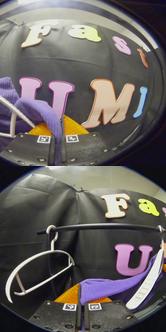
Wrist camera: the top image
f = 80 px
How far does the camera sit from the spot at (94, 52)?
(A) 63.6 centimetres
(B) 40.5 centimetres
(B)
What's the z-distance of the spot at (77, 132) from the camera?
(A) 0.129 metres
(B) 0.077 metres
(B)
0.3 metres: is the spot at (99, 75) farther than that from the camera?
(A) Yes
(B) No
(A)
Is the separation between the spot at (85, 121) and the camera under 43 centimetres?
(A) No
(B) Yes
(B)
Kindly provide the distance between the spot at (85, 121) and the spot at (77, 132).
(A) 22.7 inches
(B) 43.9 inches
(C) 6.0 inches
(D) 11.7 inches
(D)
